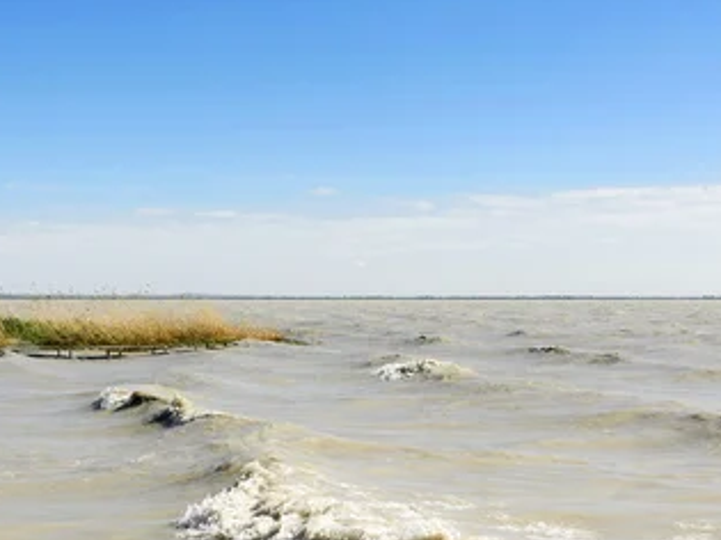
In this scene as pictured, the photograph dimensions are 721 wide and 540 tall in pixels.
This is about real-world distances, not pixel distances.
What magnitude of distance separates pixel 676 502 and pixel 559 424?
7.41m

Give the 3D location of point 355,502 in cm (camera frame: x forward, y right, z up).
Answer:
(1249, -6, -286)

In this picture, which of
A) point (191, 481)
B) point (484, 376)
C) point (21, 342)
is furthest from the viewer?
point (21, 342)

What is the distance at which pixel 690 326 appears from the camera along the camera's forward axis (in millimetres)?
72380

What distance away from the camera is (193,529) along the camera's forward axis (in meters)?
11.3

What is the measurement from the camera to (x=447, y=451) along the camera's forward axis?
17.2m

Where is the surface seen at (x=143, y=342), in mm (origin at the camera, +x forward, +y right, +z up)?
(42462, -8974, -3001)

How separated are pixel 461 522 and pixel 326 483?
2478 millimetres

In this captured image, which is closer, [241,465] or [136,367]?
[241,465]

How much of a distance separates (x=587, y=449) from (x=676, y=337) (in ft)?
130

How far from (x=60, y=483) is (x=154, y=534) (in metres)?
3.37

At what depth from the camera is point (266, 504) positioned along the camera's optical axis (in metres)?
12.0

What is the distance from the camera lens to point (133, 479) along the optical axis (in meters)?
14.4

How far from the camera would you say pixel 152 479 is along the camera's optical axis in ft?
47.1

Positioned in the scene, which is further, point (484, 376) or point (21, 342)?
point (21, 342)

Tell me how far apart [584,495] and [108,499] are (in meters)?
6.22

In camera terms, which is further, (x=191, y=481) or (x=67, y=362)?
(x=67, y=362)

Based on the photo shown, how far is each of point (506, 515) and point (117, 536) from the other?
4.52m

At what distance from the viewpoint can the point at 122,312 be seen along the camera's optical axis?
47311mm

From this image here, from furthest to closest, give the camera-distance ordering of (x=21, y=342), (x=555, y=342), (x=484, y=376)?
(x=555, y=342) > (x=21, y=342) > (x=484, y=376)

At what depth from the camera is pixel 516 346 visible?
49.1m

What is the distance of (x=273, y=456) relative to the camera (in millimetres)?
15018

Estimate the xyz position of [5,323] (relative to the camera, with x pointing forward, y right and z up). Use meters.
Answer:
(41.78, -14.36, -2.21)
